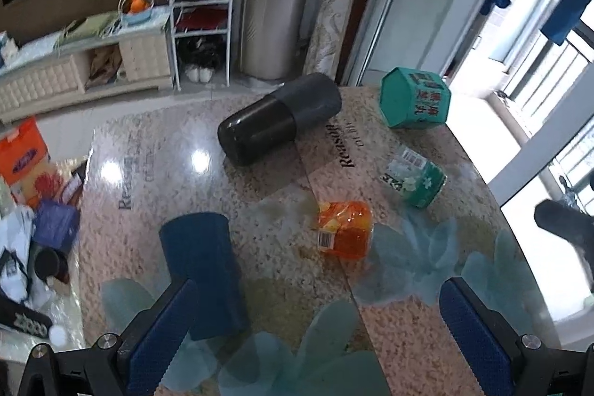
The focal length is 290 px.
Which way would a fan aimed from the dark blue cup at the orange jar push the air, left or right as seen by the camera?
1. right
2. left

1

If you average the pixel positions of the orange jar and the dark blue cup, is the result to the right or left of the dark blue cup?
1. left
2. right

2

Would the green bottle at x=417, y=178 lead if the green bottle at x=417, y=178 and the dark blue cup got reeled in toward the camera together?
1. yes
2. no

2

